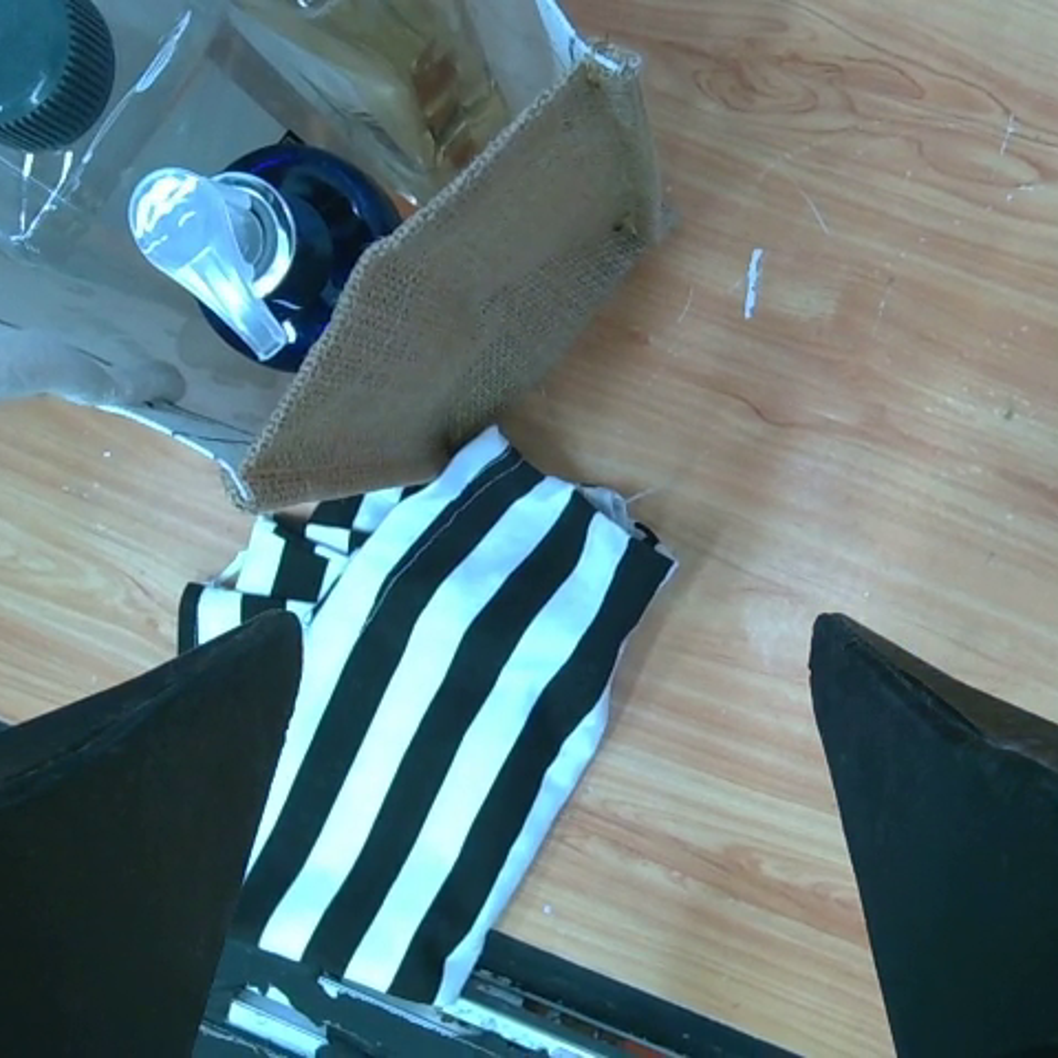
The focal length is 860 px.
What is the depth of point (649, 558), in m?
0.303
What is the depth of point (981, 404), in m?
0.320
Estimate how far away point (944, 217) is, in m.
0.313
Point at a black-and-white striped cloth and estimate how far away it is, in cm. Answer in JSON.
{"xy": [470, 605], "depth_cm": 32.5}
